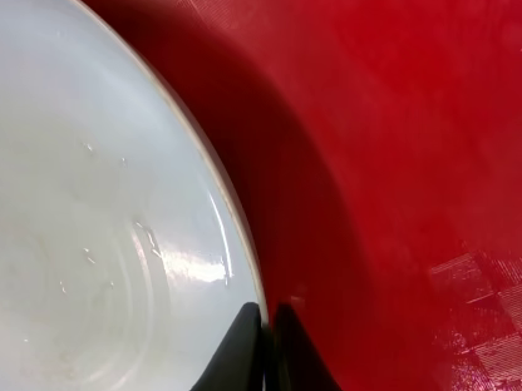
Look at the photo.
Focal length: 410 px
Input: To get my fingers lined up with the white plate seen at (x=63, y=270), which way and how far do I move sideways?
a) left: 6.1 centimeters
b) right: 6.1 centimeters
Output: a
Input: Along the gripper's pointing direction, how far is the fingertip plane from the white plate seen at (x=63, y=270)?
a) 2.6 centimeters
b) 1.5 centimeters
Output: a
